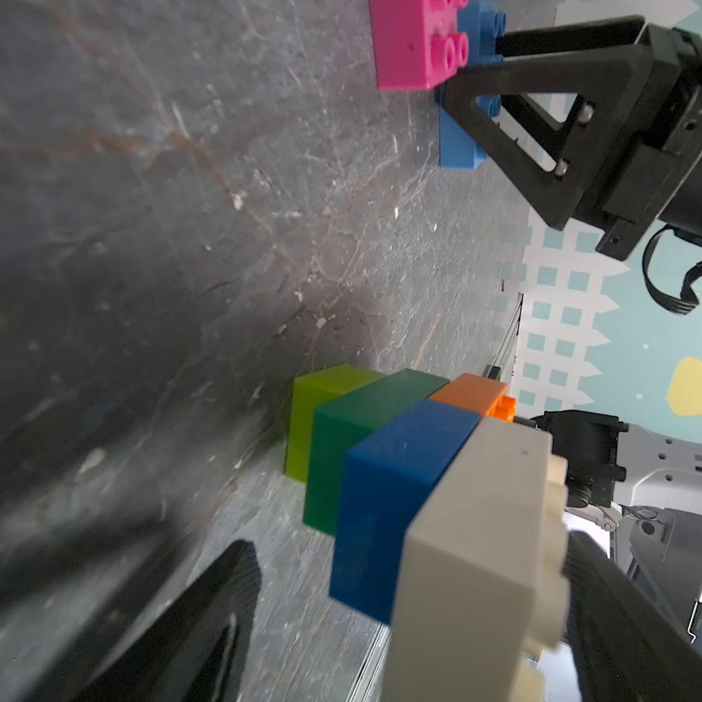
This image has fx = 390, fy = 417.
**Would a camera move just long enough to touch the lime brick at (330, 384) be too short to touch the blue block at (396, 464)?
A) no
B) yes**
A

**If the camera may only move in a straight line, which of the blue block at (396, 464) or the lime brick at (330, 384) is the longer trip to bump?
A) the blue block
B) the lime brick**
B

